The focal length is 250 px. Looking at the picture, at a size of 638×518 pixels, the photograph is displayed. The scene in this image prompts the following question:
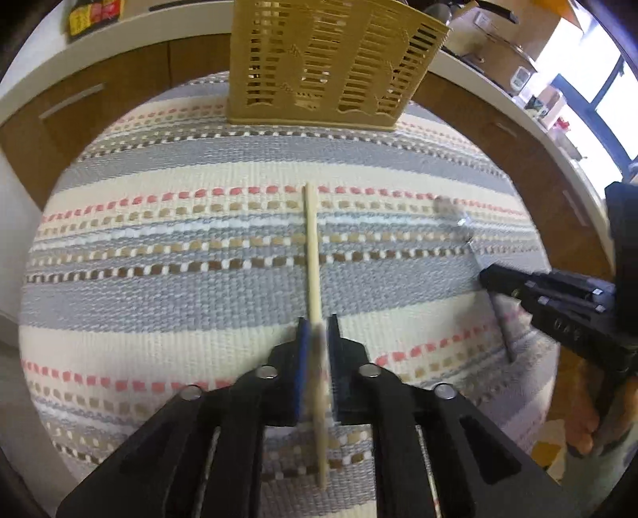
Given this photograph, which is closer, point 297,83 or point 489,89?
point 297,83

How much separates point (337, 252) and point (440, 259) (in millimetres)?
88

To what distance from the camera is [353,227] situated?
172mm

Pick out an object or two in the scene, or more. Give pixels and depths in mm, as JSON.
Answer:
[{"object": "chopstick", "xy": [313, 255], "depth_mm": 152}]

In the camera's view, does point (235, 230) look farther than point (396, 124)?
No

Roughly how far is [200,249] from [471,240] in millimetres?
228

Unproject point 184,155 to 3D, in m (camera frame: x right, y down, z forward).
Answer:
(-0.111, -0.089, 0.166)

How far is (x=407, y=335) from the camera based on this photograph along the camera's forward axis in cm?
14.8

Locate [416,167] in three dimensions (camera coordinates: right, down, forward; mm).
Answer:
(100, -99, 225)

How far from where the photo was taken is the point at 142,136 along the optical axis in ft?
0.55

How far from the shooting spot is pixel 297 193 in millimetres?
173

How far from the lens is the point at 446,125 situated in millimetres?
303

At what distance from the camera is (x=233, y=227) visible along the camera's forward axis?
151 mm

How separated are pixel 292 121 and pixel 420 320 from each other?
20.4 centimetres

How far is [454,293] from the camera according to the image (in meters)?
0.17

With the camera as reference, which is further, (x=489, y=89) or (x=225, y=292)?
(x=489, y=89)

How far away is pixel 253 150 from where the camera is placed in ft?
0.60

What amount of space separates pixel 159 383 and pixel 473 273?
245 mm
